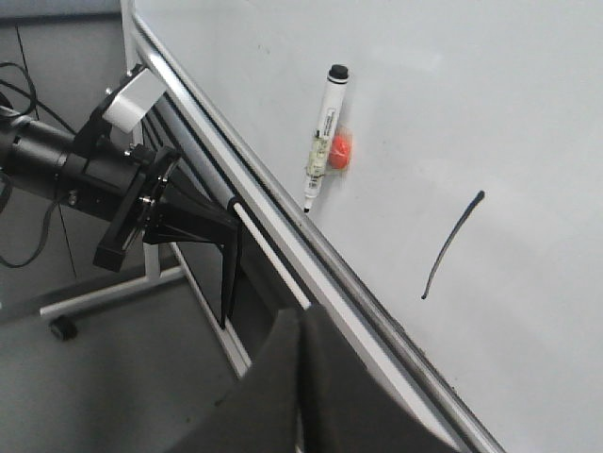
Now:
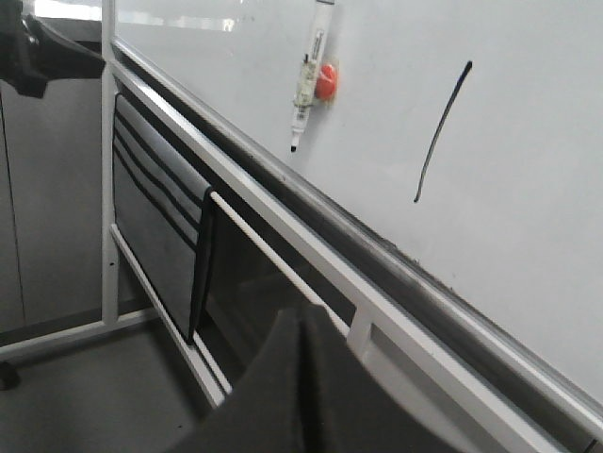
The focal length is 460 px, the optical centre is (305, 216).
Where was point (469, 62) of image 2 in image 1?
[481, 192]
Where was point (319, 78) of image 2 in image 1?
[332, 153]
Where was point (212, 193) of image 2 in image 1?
[235, 205]
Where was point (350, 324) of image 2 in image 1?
hidden
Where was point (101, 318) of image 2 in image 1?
[145, 274]
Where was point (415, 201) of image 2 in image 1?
[423, 298]
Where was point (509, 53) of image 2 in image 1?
[522, 199]
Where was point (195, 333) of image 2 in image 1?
[227, 320]
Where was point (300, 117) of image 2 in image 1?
[312, 185]
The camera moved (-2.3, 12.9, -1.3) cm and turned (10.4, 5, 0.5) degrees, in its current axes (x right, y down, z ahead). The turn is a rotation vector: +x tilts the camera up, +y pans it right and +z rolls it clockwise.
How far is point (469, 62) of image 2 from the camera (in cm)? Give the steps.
In image 1: (481, 192)
Lens distortion: small
Corrected for the turn = (481, 192) rotated by (-10.4, -5, -0.5) degrees = (437, 274)
Parallax in y = 274 - 62 = 212 px
Pixels from centre = 274 - 216 = 58 px
Depth = (focal length * move down - pixels from centre * move ahead) / parallax = (460 * 12.9 - 58 * (-1.3)) / 212 = (5934 - (-75.4)) / 212 = 6009.4 / 212 = 28.3 cm
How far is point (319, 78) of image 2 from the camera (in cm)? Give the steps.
In image 1: (332, 153)
Lens distortion: small
Corrected for the turn = (332, 153) rotated by (-10.4, -5, -0.5) degrees = (291, 237)
Parallax in y = 237 - 78 = 159 px
Pixels from centre = 237 - 216 = 21 px
Depth = (focal length * move down - pixels from centre * move ahead) / parallax = (460 * 12.9 - 21 * (-1.3)) / 159 = (5934 - (-27.3)) / 159 = 5961.3 / 159 = 37.5 cm
